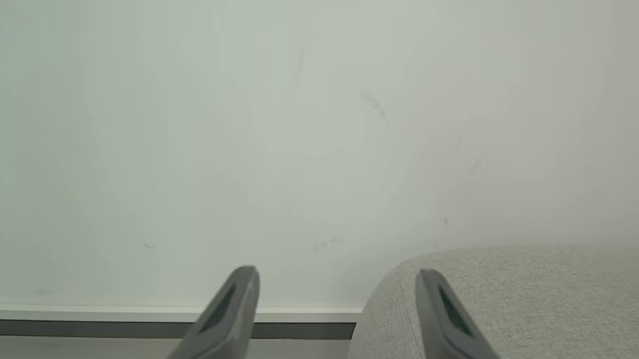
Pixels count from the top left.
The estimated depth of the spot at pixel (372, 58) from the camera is 55 cm.
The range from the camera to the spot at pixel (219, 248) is 66 cm.
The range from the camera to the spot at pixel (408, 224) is 64 cm.
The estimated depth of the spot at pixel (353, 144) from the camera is 59 cm.
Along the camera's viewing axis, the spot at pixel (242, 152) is 60 cm out.
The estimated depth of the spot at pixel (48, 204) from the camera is 63 cm.
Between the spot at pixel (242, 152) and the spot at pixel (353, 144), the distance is 16 cm.
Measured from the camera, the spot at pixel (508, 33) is 54 cm away.
